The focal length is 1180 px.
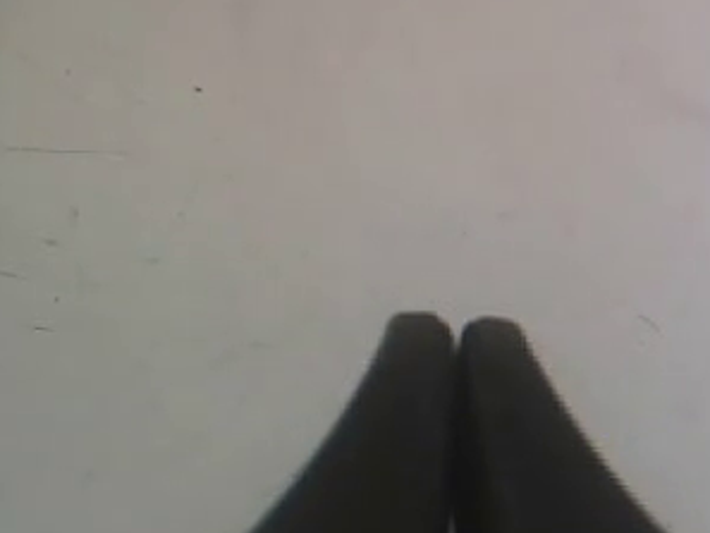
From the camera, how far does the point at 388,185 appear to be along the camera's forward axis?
1.264ft

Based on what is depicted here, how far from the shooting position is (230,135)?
1.293ft

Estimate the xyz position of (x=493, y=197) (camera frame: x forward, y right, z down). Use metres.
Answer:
(0.382, 0.045, -0.022)

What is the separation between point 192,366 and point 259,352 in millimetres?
20

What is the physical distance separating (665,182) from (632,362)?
0.061m

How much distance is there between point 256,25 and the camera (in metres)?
0.407

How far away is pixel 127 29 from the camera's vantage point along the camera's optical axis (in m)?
0.408

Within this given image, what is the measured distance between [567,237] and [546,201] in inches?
0.55

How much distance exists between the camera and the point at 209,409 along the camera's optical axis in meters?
0.366

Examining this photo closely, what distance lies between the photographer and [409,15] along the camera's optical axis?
40.5 centimetres

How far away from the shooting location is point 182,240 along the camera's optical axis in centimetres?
38.3

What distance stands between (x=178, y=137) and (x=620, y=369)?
16.1cm

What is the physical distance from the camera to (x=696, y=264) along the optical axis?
371mm

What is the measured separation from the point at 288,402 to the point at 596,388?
93 millimetres

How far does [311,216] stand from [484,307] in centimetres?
6.3

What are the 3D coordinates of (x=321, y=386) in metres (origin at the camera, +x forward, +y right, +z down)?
(0.366, -0.010, 0.036)

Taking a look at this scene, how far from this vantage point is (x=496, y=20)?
0.402 meters

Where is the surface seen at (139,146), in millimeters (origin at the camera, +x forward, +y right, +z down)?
(394, -70, -40)
